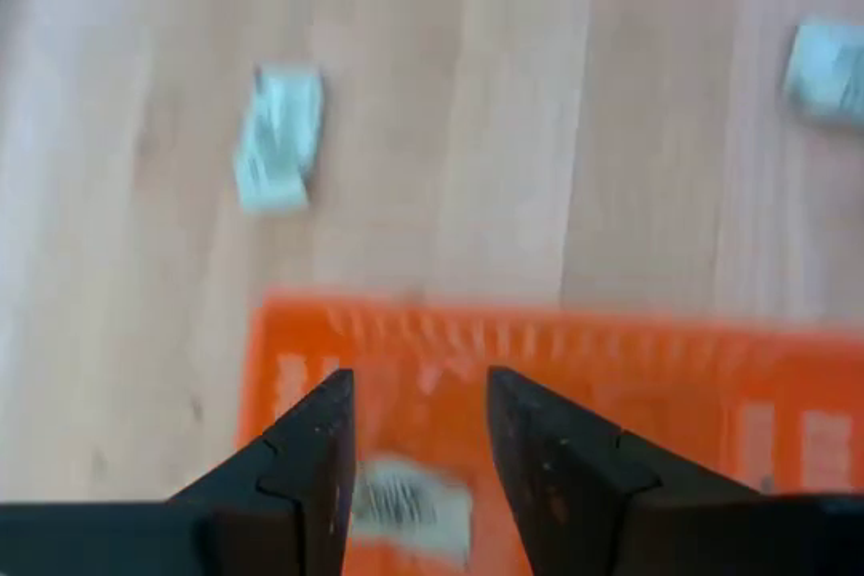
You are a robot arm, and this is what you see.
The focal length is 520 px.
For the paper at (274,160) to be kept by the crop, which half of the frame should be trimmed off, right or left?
Right.
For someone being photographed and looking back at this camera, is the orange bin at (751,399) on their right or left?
Left.
